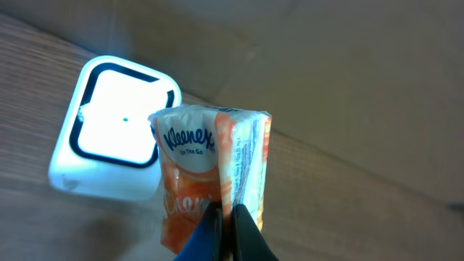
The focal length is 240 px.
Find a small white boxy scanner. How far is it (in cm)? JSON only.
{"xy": [104, 162], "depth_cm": 19.8}
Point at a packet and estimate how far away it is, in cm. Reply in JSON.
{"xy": [212, 138], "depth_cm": 8.5}
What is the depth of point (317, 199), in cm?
37.6
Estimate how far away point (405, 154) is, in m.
0.381
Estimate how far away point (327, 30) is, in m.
0.215
